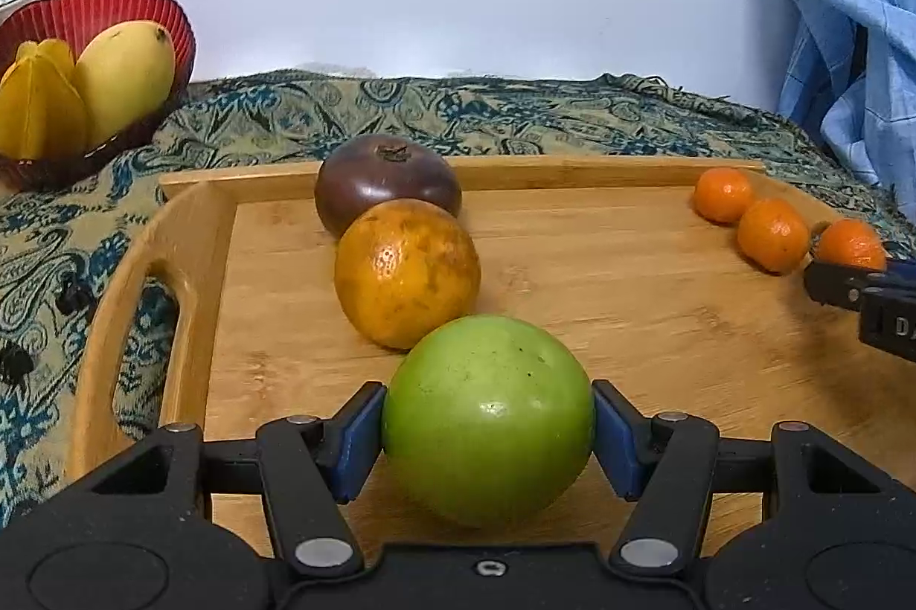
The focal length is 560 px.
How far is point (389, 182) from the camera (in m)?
0.23
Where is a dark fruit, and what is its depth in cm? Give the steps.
Position in the image: (370, 169)
Endpoints: (314, 194), (449, 167)
Size in pixels = sqrt((449 - 314)^2 + (194 - 167)^2) = 138 px
Real size: about 6.2 cm
Depth = focal length * real size / size in pixels = 560 * 6.2 / 138 = 25.2 cm
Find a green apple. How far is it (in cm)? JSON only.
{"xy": [486, 418], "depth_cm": 11.9}
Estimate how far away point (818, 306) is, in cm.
26.1
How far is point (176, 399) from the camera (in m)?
0.17
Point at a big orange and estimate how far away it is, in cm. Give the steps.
Position in the image: (408, 263)
Endpoints: (342, 307), (465, 231)
Size in pixels = sqrt((465 - 342)^2 + (307 - 231)^2) = 145 px
Real size: about 5.1 cm
Depth = focal length * real size / size in pixels = 560 * 5.1 / 145 = 19.7 cm
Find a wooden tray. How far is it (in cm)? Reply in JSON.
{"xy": [594, 250], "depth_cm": 27.8}
